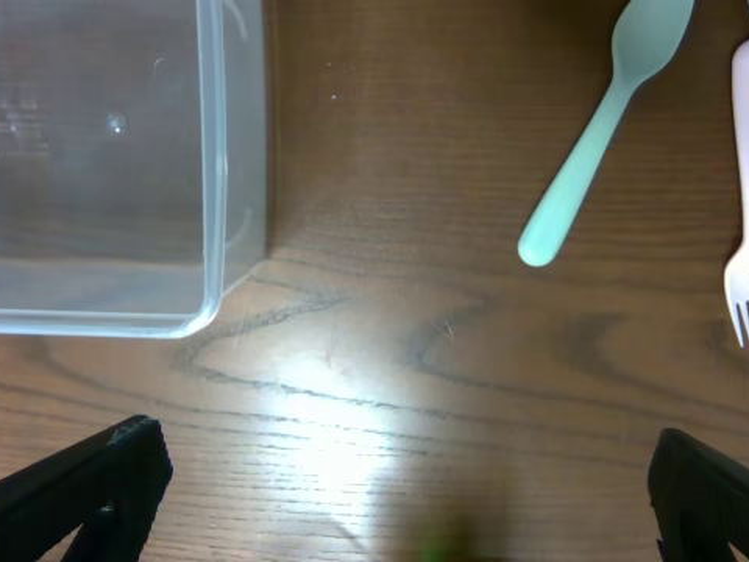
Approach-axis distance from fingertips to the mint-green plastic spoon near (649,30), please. 21.1 centimeters from the fingertips.
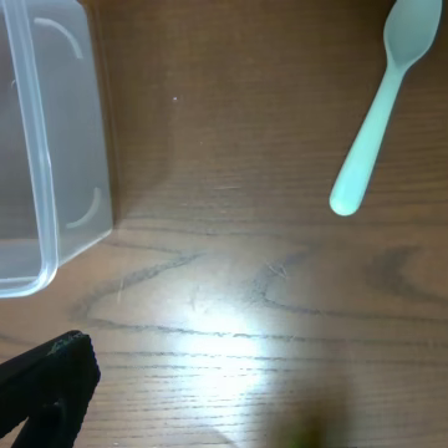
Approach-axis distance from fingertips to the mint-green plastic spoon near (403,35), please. 21.8 centimeters from the fingertips.
